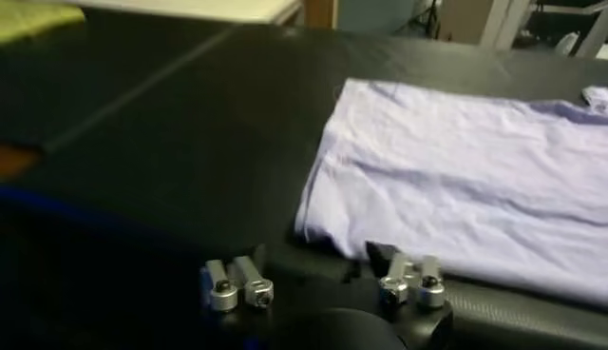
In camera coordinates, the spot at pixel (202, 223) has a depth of 27 centimeters.
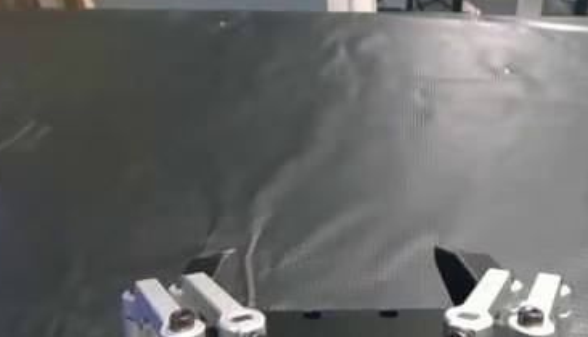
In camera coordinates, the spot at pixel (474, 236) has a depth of 29 centimeters.
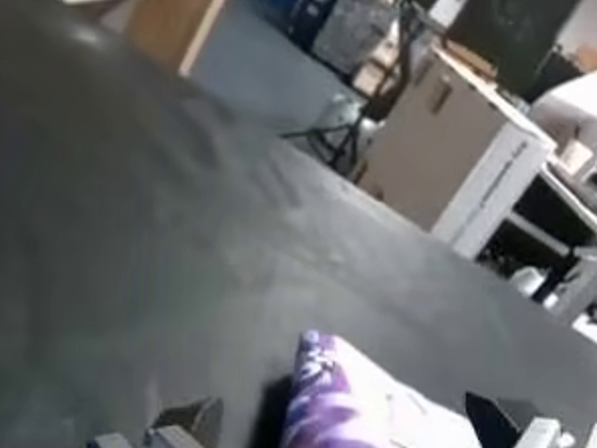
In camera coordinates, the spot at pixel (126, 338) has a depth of 27 centimeters.
